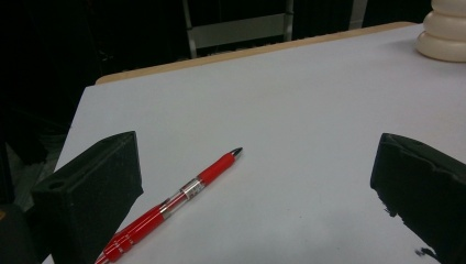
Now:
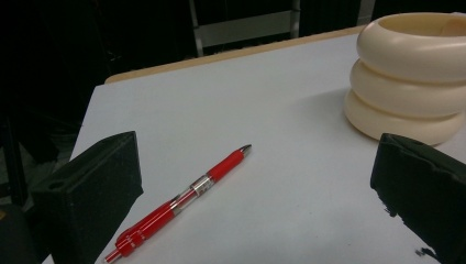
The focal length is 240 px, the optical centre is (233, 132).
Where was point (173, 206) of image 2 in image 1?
[162, 210]
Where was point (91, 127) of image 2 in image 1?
[81, 128]
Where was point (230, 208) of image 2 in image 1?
[220, 212]
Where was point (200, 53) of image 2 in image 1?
[194, 54]
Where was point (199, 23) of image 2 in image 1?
[193, 24]
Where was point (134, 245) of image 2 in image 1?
[122, 251]
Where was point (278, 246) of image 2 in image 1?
[268, 251]
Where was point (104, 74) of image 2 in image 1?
[95, 74]
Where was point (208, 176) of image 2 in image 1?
[198, 179]
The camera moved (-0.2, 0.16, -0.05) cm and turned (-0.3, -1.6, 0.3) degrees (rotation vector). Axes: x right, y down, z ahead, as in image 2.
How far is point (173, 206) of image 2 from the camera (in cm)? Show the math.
Match in image 1: (162, 210)
Lens distortion: small
With the camera's turn undone = (162, 210) rotated by (0.3, 1.6, -0.3) degrees = (170, 208)
Shift in x = 170 - 173 = -3 px, too small to triangulate
Depth ≈ 18.6 cm
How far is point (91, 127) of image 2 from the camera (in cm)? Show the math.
Match in image 1: (81, 128)
Lens distortion: small
With the camera's turn undone = (81, 128) rotated by (0.3, 1.6, -0.3) degrees = (90, 128)
Shift in x = 90 - 91 = -1 px, too small to triangulate
Depth ≈ 30.6 cm
